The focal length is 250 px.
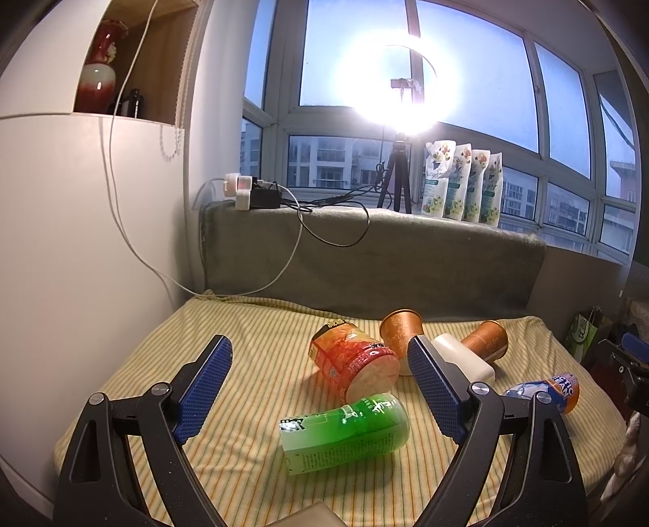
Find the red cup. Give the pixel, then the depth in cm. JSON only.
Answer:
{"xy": [353, 367], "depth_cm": 24.4}

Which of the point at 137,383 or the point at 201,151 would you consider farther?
the point at 201,151

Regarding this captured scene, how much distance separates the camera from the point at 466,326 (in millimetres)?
438

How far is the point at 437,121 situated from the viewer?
3.355 ft

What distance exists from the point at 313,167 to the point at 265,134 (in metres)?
0.299

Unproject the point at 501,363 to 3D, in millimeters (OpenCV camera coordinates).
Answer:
(307, 160, 319)

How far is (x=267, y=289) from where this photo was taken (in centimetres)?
52.4

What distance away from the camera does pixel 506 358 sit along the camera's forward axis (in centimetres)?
32.9

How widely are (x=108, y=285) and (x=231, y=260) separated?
272 millimetres

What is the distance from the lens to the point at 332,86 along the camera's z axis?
1.009 metres

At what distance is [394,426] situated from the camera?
0.182m

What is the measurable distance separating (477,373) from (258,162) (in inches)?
46.24

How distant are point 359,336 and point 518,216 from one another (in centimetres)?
146.4

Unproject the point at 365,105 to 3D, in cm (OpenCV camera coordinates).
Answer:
(22.4, -81.6, 103.1)

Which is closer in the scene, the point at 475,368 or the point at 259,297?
the point at 475,368

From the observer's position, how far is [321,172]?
119.9cm

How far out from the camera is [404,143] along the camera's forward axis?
20.11 inches

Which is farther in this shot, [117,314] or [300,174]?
[300,174]
